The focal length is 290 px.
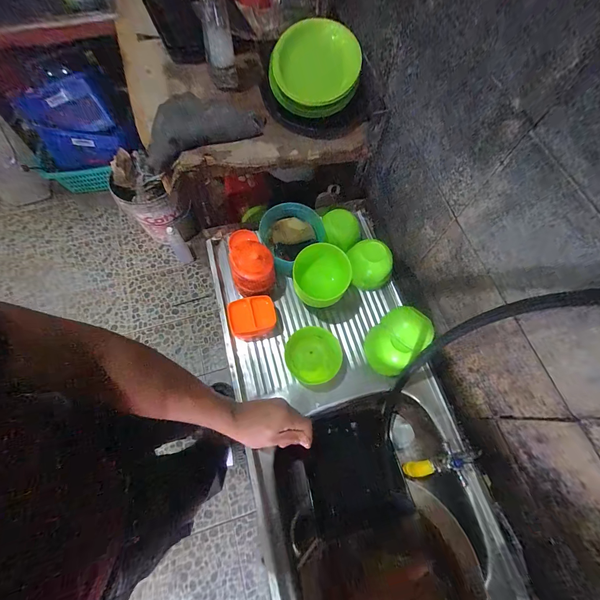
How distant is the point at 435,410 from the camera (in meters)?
0.585

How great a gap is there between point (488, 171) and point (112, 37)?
1.609 meters

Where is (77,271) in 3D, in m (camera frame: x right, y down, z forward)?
(-1.170, -0.149, 1.514)

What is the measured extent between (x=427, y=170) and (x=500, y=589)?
0.717 meters

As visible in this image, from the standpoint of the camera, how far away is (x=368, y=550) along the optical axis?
500 millimetres

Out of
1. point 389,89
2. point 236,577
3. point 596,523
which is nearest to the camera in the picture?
point 596,523

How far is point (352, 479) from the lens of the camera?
586 millimetres

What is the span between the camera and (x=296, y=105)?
1.767 ft

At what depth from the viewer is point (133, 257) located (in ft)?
5.031

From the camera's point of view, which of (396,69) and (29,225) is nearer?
(396,69)

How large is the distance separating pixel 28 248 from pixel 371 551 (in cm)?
201.2

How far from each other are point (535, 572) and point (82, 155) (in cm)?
214.0

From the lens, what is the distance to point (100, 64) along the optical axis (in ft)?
4.554

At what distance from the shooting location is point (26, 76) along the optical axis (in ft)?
5.004

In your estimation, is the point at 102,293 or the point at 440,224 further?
the point at 102,293

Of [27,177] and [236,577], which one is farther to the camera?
[27,177]

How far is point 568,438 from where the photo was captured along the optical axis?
0.357 m

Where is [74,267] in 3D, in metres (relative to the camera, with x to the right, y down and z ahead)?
(-1.192, -0.174, 1.524)

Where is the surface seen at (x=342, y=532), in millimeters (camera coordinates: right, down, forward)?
(78, 427, 529)

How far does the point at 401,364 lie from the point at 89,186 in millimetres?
1809

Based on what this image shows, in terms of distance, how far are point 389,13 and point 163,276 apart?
4.473 ft

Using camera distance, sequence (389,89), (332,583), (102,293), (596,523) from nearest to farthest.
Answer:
(596,523), (332,583), (389,89), (102,293)

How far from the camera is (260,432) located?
45.5 cm
